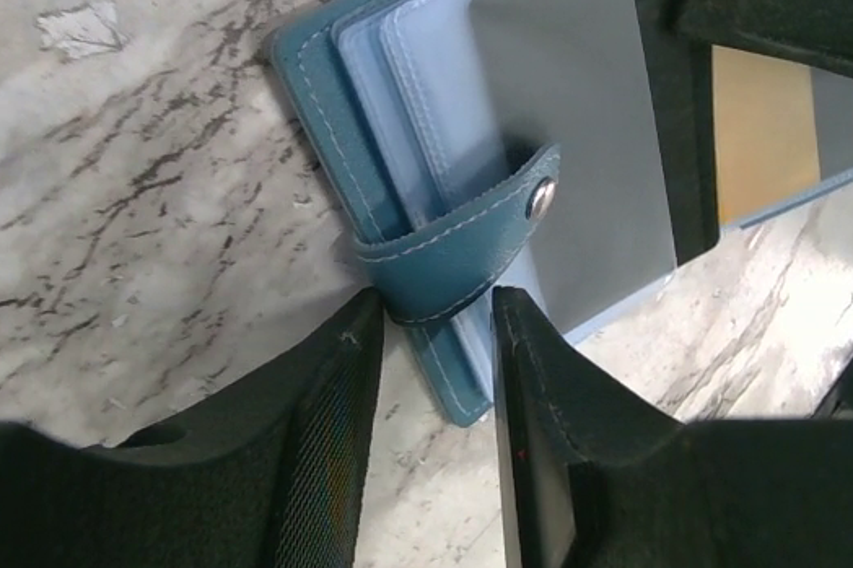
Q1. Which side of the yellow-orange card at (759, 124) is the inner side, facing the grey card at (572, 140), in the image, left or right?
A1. left

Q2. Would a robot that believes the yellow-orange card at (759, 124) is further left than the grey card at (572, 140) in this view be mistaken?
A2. yes

